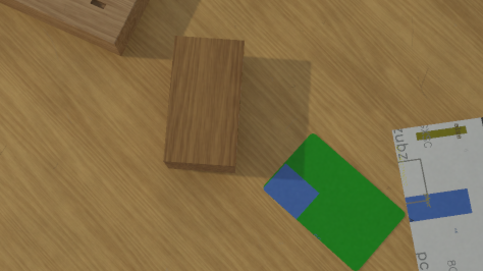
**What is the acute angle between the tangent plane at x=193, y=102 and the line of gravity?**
90 degrees

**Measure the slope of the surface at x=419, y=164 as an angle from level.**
0 degrees

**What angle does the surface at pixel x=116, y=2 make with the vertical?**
90 degrees

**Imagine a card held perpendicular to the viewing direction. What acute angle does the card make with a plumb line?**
78 degrees

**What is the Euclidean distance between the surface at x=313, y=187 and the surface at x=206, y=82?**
0.103 m

